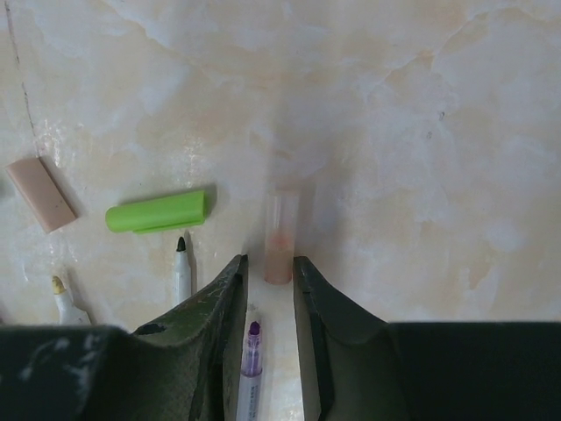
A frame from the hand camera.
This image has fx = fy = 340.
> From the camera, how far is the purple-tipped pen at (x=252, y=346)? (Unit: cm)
Roughly 15.8 cm.
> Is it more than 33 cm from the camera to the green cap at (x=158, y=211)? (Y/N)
N
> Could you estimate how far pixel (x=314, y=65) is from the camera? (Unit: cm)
It's 13.0 cm away.
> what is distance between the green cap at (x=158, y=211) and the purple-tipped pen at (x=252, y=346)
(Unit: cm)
I get 7.5 cm.
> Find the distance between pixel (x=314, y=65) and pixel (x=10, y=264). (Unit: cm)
It comes to 16.0 cm.
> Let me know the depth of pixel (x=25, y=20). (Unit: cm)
The depth is 12.8 cm.
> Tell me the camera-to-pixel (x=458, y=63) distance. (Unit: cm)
The camera is 12.8 cm from pixel (x=458, y=63).
